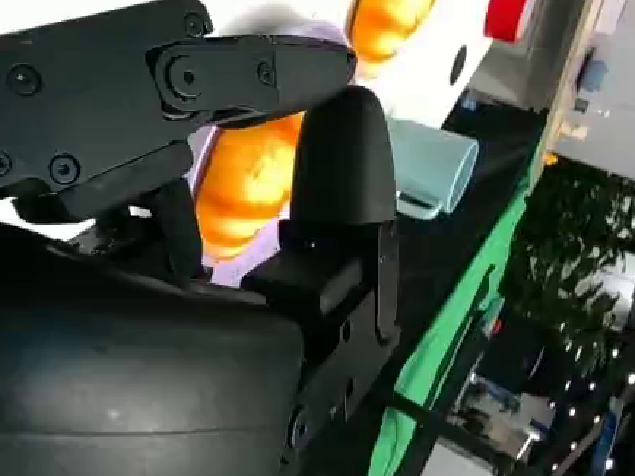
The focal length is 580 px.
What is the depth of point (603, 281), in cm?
401.6
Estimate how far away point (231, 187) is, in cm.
32.1
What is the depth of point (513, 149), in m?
1.174
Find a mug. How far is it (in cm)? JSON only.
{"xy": [434, 161], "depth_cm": 55.1}
